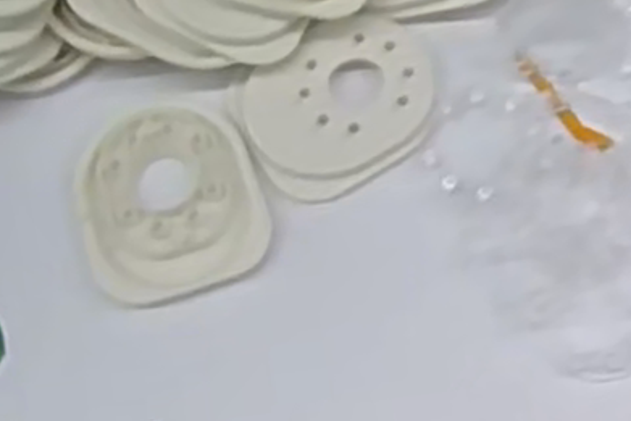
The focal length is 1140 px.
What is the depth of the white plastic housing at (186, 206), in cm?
31.3
